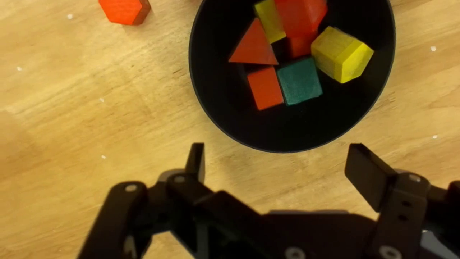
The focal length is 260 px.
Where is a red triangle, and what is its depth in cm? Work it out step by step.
Location: (253, 48)
Opposite edges: (253, 63), (255, 18)
Size in the image = sqrt((255 - 253)^2 + (63 - 18)^2) = 45 px
Physical size ≈ 3.8 cm
Depth = focal length * physical size / size in the image = 260 * 3.8 / 45 = 22.0 cm
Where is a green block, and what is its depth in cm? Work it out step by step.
Location: (299, 82)
Opposite edges: (293, 62), (304, 100)
Size in the image = sqrt((304 - 293)^2 + (100 - 62)^2) = 40 px
Physical size ≈ 4.0 cm
Depth = focal length * physical size / size in the image = 260 * 4.0 / 40 = 26.0 cm
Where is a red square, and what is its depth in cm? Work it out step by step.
Location: (265, 88)
Opposite edges: (259, 70), (271, 106)
Size in the image = sqrt((271 - 259)^2 + (106 - 70)^2) = 38 px
Physical size ≈ 3.7 cm
Depth = focal length * physical size / size in the image = 260 * 3.7 / 38 = 25.3 cm
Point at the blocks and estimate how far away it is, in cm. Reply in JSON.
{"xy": [302, 43], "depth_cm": 25.9}
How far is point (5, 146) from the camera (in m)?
0.32
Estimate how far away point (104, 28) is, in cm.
27.2
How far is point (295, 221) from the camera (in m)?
0.09
